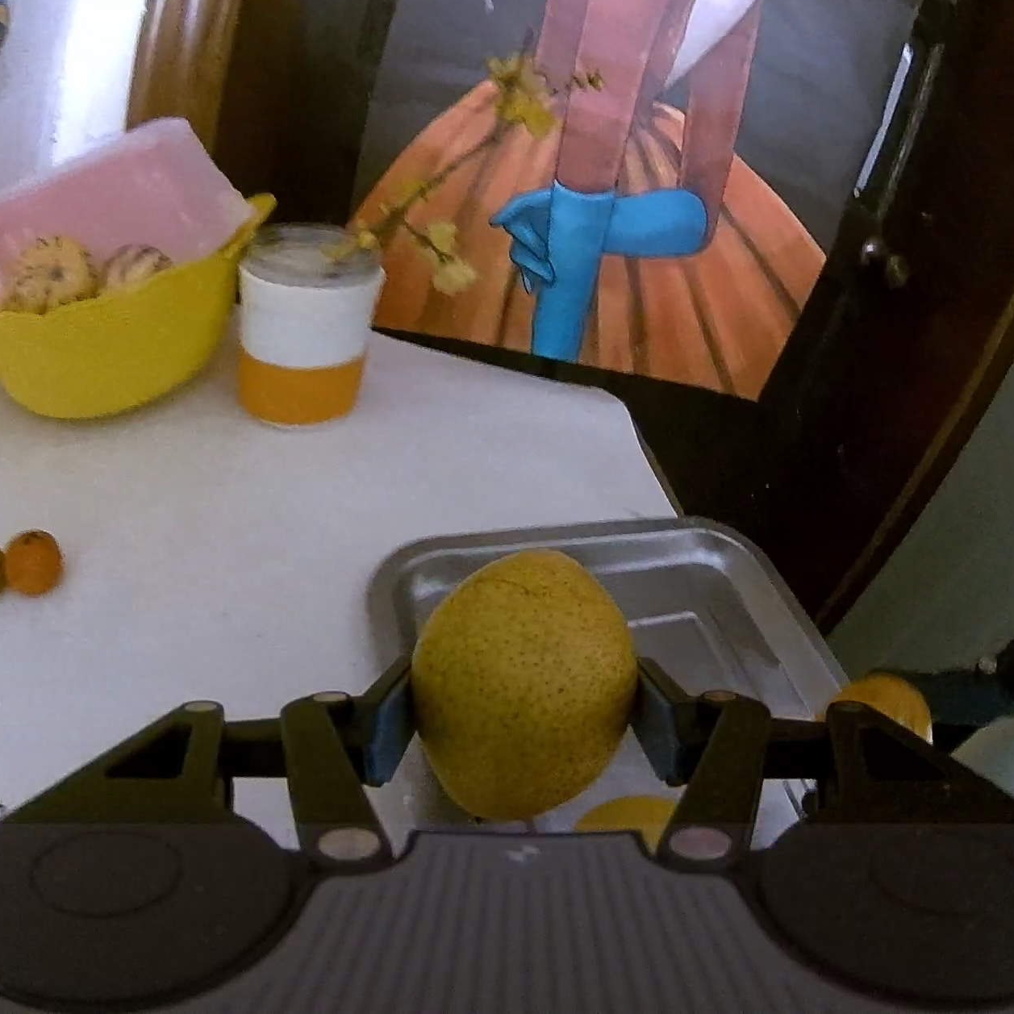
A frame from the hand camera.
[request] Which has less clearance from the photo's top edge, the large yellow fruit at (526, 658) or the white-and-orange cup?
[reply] the white-and-orange cup
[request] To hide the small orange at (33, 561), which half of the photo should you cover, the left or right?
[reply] left
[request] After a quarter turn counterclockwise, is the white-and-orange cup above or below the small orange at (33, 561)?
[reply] above
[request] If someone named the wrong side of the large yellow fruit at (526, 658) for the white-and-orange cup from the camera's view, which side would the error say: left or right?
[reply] right
